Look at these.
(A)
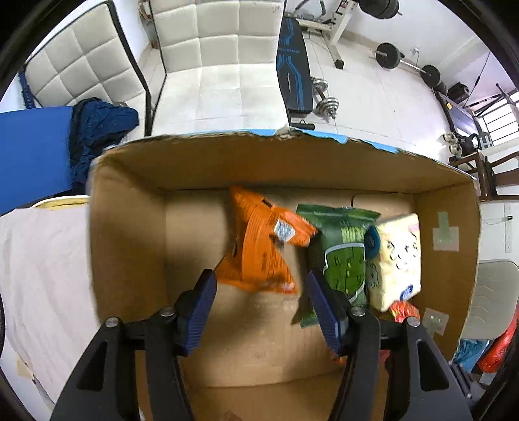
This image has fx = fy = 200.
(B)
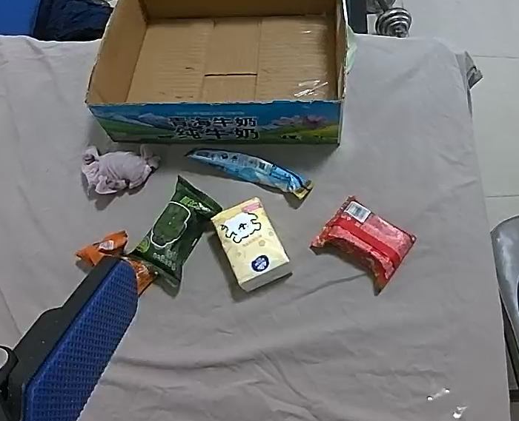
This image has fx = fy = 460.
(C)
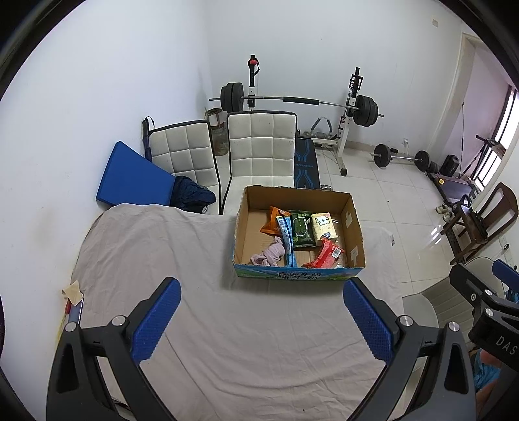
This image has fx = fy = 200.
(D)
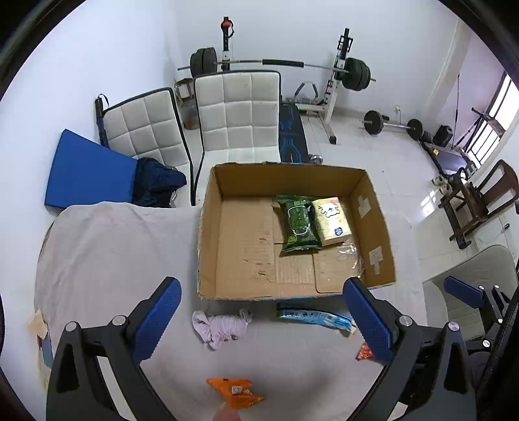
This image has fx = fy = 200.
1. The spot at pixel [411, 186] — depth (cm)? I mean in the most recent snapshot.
147.3 cm
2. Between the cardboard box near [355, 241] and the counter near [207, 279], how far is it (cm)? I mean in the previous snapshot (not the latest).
42.4 cm
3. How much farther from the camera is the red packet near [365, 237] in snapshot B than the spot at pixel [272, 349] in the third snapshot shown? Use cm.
11.0 cm
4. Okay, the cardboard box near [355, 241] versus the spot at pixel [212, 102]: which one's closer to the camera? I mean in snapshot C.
the cardboard box near [355, 241]
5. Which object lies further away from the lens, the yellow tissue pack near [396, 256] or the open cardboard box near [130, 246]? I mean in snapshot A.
the yellow tissue pack
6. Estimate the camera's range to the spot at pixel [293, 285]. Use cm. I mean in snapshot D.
37.0 cm
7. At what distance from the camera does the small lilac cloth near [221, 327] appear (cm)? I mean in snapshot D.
31.3 cm
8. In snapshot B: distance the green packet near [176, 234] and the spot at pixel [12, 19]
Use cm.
88.4 cm
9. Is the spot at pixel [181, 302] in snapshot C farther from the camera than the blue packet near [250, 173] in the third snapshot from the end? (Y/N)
N
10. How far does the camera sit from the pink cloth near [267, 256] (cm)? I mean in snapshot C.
51.4 cm
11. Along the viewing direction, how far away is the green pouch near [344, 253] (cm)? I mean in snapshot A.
15.4 cm
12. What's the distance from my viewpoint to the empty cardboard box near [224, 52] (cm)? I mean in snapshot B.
67.1 cm
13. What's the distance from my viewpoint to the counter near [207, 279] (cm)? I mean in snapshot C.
52.3 cm
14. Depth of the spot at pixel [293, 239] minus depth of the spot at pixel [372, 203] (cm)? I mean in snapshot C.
-108.8 cm
